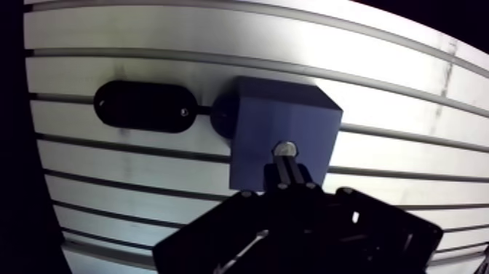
I'm about to grab the black oval holder. How wide is it?
A) 9.6cm
B) 4.4cm
B
Say which is more distant from the camera: the blue block or the black oval holder.
A) the blue block
B) the black oval holder
B
What's the depth of the slotted table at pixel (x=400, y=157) in this frame?
A) 43.1cm
B) 18.3cm
C) 28.1cm
C
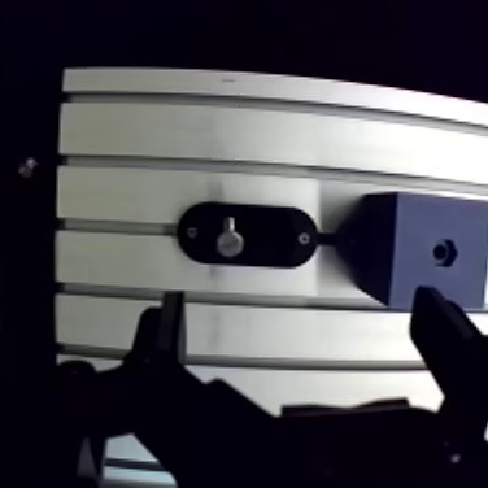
Say which is more distant from the camera: the dark blue block or the slotted table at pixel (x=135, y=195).
A) the dark blue block
B) the slotted table
B
What's the depth of the black oval holder in this frame?
A) 36.1cm
B) 54.3cm
C) 24.1cm
A
